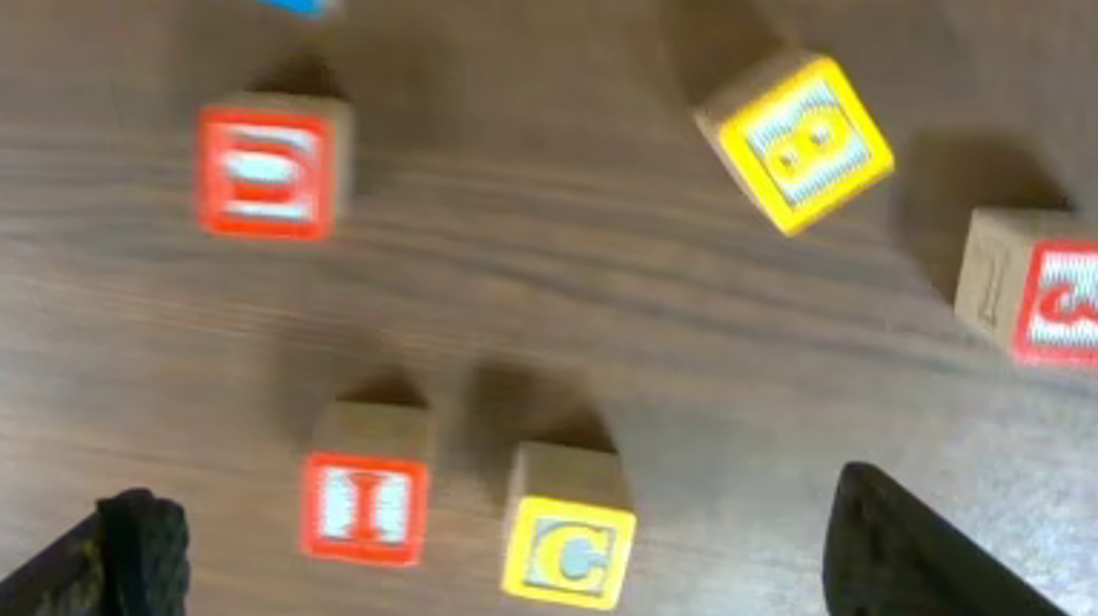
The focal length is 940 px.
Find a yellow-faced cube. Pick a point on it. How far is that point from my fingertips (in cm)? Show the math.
Where the fingertips would meet: pixel (464, 537), depth: about 9.5 cm
Yellow-faced cube: pixel (789, 124), depth: about 21.2 cm
Forward = object depth - fingertip depth = 21.2 - 9.5 = 11.7 cm
Right of the fingertips: about 7.3 cm
Down from the fingertips: about -5.3 cm
Straight-line distance = sqrt(forward^2 + right^2 + down^2) = sqrt(11.7^2 + 7.3^2 + (-5.3)^2) = 14.8 cm
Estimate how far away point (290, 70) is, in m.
0.24
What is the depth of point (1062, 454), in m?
0.26
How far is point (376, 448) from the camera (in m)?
0.24
